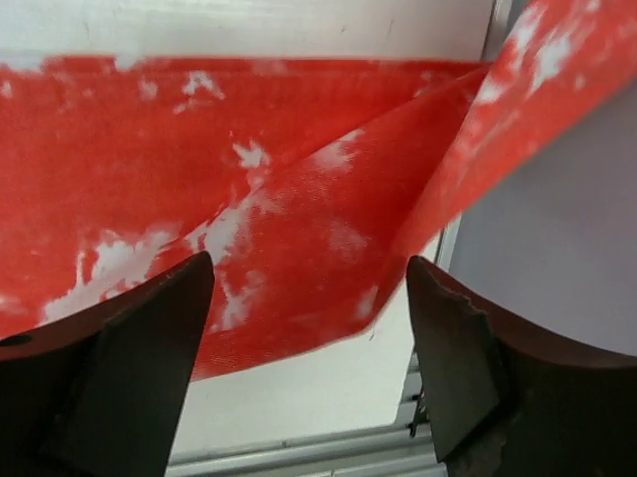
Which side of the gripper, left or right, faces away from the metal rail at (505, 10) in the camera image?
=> left
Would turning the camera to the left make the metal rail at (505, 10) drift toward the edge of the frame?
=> yes
